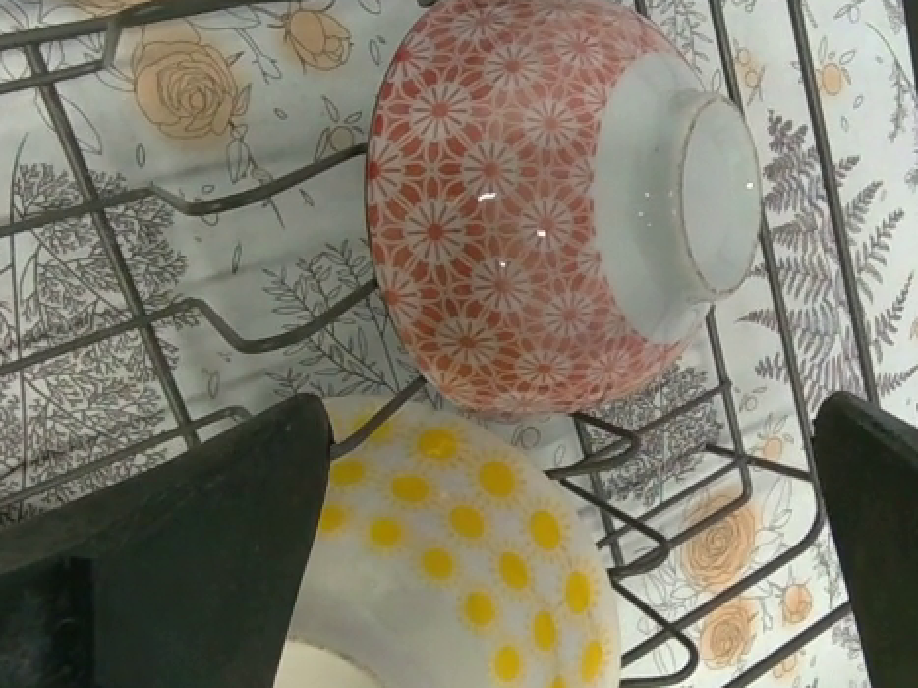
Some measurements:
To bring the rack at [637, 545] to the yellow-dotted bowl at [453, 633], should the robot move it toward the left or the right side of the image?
left

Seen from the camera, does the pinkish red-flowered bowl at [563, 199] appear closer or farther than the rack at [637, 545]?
closer

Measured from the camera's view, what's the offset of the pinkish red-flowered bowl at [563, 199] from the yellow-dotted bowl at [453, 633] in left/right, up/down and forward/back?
2.1 centimetres right, 8.6 centimetres up and 1.1 centimetres forward

